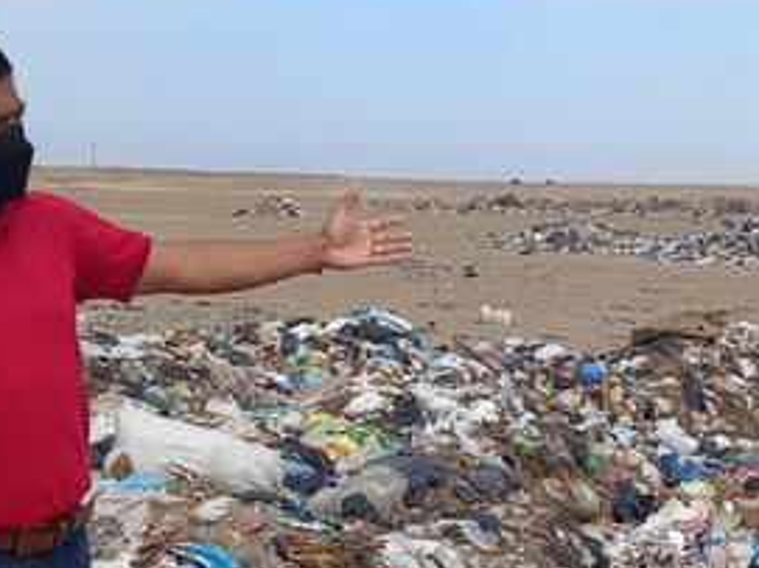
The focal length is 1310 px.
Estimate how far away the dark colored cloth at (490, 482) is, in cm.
662.5
